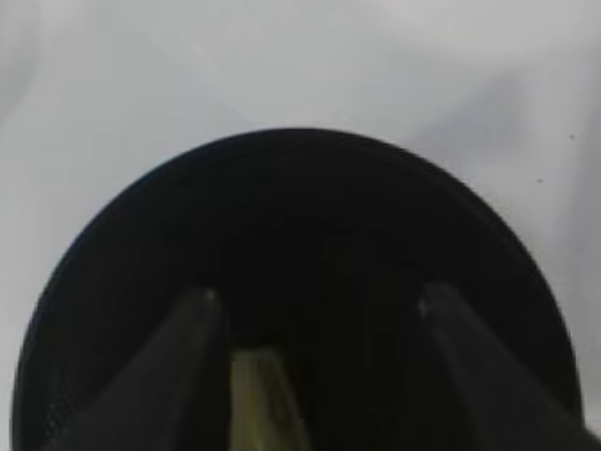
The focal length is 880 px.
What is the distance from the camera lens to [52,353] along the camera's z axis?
0.454 feet

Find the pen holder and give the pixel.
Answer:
(299, 181)

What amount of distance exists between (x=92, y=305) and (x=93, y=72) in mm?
122

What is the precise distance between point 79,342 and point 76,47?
0.428 ft

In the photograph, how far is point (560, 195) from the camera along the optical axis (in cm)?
23.6

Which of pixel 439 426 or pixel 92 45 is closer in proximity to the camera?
pixel 439 426

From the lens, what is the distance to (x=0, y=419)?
0.24 metres

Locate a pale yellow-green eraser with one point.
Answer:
[270,432]

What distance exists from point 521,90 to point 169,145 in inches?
3.90

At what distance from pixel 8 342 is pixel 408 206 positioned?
0.14 m

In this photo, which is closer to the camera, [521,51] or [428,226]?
[428,226]

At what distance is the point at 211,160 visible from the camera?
137 mm

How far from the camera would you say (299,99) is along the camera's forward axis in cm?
24.3

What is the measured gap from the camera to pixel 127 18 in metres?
0.25

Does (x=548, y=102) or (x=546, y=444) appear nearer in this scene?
(x=546, y=444)

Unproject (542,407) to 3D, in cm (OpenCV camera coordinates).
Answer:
(2.4, 1.7, 8.8)

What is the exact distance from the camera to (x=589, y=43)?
0.24 metres

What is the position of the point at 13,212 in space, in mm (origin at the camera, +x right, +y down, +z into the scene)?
(-79, -4, 244)

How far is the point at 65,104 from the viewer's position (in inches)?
9.75
